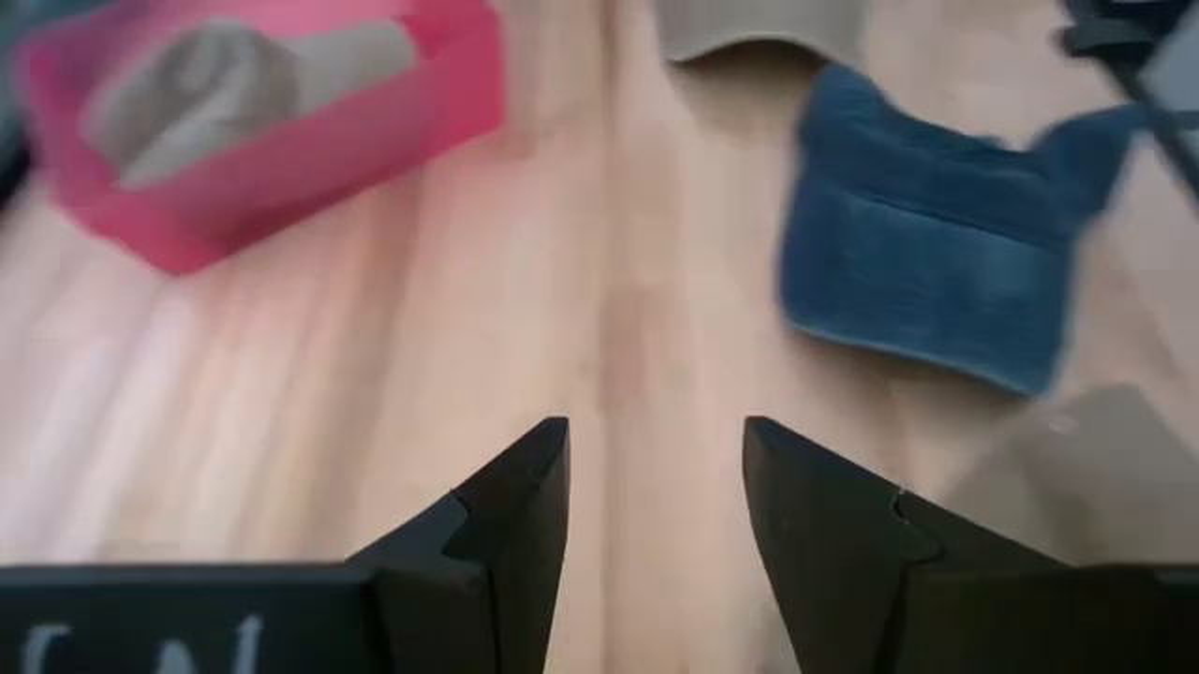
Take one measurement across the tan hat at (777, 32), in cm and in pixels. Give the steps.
True size ≈ 14.3 cm
Edges: (660, 32), (862, 32)
Size in the image = 862 - 660 = 202 px
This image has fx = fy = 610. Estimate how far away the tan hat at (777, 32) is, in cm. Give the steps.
Distance from the camera = focal length · true size / size in the image = 610 · 14.3 / 202 = 43.2 cm
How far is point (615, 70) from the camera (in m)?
0.43
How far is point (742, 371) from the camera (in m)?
0.30
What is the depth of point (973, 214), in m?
0.28
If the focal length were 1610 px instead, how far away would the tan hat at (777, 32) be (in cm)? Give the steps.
Distance from the camera = focal length · true size / size in the image = 1610 · 14.3 / 202 = 114.0 cm
